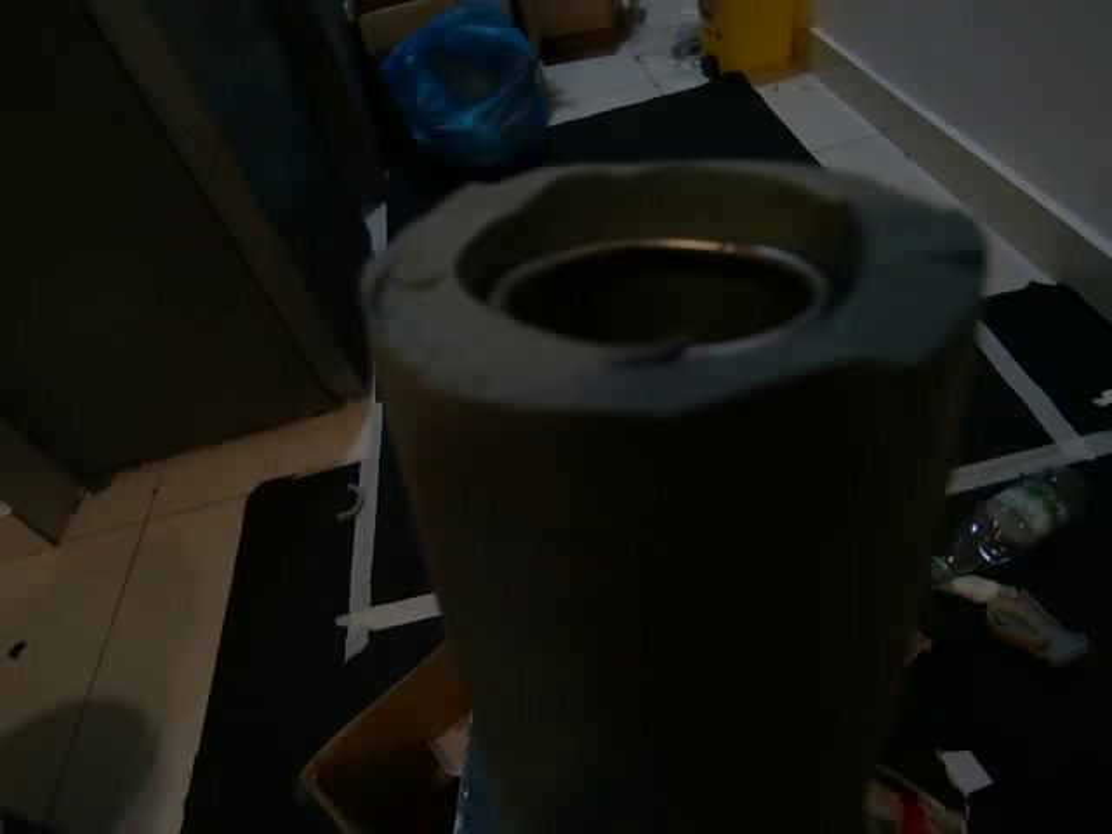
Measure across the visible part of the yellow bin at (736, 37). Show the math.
Physical size ≈ 17.3 cm
Edges: (702, 37), (791, 37)
Size in pixels = 791 - 702 = 89 px
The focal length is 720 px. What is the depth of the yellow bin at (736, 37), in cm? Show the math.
Distance from the camera = focal length × physical size / size in pixels = 720 × 17.3 / 89 = 140.0 cm
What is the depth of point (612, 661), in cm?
7.4
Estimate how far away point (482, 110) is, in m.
1.293
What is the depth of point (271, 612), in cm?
81.4
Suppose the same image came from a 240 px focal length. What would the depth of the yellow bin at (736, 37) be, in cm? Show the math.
Distance from the camera = focal length × physical size / size in pixels = 240 × 17.3 / 89 = 46.7 cm
